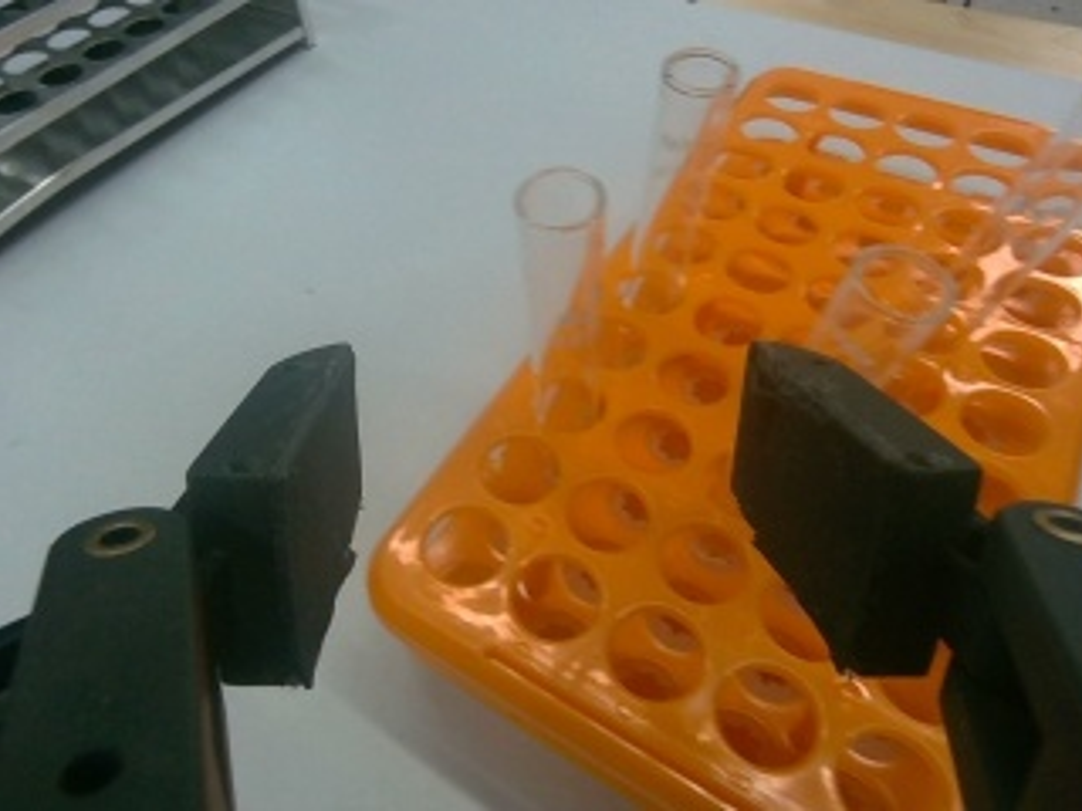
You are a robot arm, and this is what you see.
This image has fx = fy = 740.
> Any idea how wide the test tube at column 559, row 194 is (centimeters)?
1.3
> In this image, which is closer: the test tube at column 559, row 194 or the orange rack at column 579, row 586?
test tube
